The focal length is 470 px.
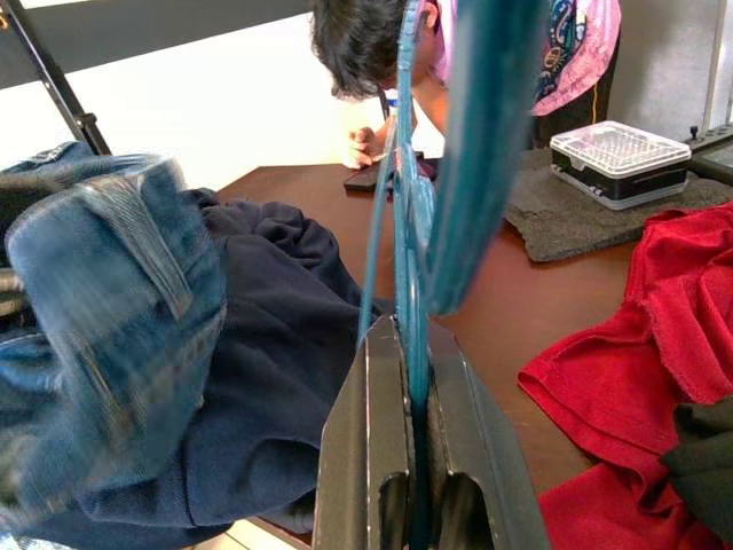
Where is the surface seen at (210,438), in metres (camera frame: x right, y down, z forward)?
(-0.074, 0.081, 0.222)

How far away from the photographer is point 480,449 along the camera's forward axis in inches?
2.63

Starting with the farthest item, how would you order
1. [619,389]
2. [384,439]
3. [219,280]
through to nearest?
[619,389]
[219,280]
[384,439]

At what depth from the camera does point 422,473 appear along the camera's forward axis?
0.235ft

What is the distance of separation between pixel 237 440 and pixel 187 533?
0.065 m

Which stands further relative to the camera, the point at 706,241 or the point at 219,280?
the point at 706,241

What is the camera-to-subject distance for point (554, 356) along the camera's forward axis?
0.331 metres

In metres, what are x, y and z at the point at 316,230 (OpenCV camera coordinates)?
(-0.041, -0.032, 0.394)

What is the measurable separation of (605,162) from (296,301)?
1.302 feet

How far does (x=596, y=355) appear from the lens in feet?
1.058

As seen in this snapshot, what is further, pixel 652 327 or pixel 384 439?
pixel 652 327

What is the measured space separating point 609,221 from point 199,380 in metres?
0.429

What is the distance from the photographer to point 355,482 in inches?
2.52

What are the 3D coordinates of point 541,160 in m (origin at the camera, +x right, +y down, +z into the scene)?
(0.245, -0.150, 0.649)

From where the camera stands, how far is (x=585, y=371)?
0.314 metres

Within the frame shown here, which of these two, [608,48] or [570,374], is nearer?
[570,374]

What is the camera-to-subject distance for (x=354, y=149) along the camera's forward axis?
873 mm

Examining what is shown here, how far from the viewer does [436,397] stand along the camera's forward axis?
7.4 cm

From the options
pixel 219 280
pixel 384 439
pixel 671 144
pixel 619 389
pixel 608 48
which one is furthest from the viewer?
pixel 608 48

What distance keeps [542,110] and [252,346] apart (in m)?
0.962

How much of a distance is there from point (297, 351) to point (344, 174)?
0.653 m

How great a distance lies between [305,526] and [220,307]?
0.463ft

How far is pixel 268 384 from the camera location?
0.239 m
